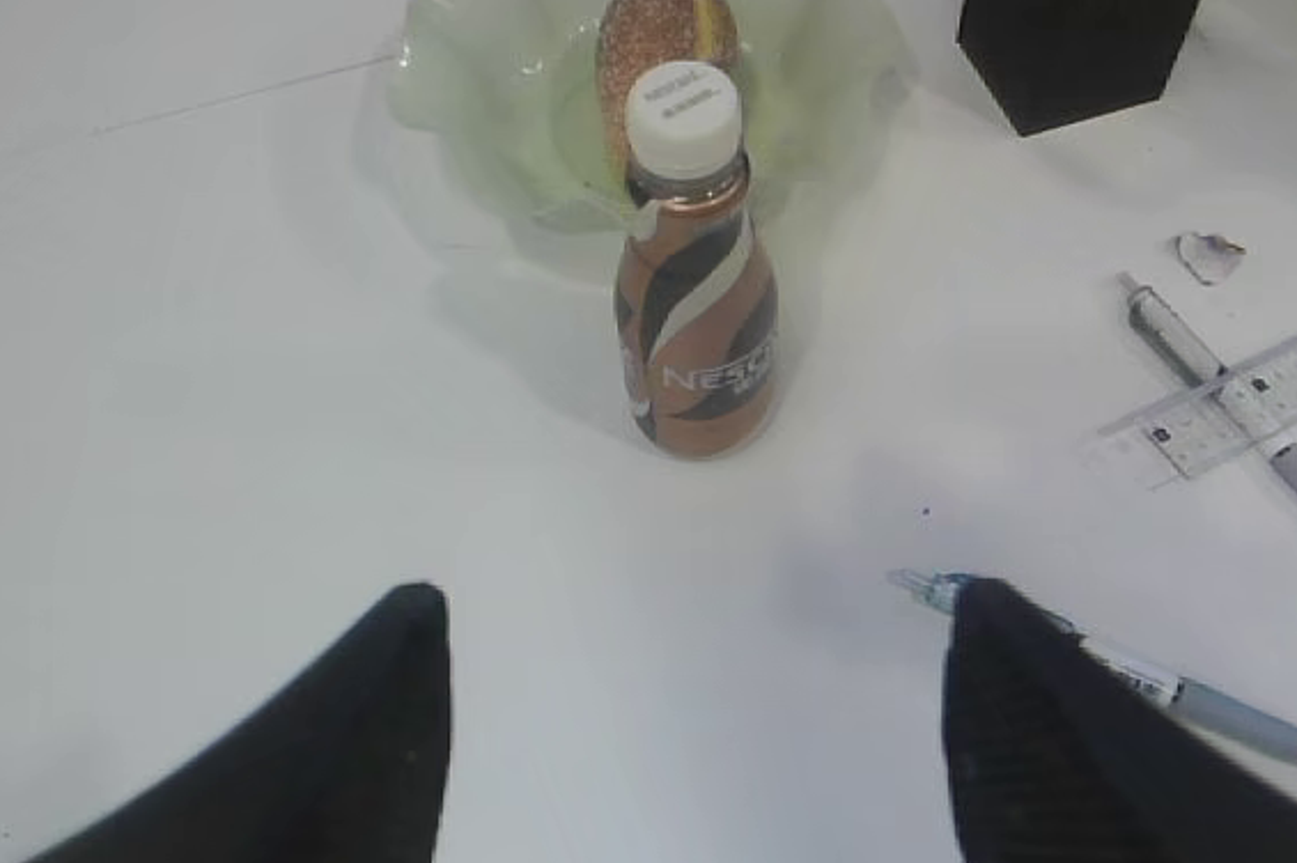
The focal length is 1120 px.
required jaw opening for the bottle (mm) = 47
the bread vs the bottle nearer = bottle
line length the pen at <1187, 698> to the bread at <662, 21> (mm) = 323
